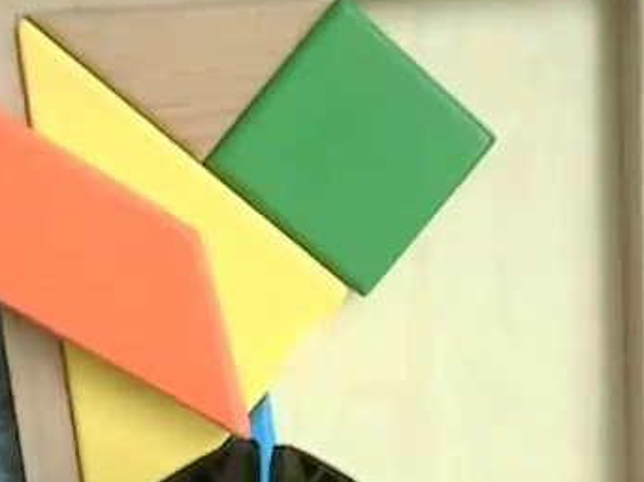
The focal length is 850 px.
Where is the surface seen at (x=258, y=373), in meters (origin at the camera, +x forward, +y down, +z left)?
(0.144, 0.023, 0.011)

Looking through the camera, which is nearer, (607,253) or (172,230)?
(172,230)

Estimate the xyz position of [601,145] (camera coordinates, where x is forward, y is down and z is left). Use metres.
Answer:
(0.154, -0.017, -0.050)

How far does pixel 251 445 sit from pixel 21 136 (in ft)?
0.189

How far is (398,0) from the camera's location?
0.145 meters

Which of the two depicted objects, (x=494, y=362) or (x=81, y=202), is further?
(x=494, y=362)

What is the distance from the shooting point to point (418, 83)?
0.142 m

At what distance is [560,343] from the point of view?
0.157 m

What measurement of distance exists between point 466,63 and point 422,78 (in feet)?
0.039

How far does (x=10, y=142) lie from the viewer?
0.129 metres

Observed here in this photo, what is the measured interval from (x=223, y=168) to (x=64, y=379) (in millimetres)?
44

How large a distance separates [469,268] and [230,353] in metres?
0.046

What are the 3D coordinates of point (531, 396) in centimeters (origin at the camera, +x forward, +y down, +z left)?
(15.8, 2.9, -3.9)

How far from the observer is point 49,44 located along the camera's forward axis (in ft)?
0.446

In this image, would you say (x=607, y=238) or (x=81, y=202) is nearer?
(x=81, y=202)

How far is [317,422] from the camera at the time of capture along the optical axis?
0.504ft

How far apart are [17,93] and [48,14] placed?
0.043ft

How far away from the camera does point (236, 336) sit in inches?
5.63

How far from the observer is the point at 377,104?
142 millimetres

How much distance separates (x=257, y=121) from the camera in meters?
0.140

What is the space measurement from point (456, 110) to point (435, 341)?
1.64 inches
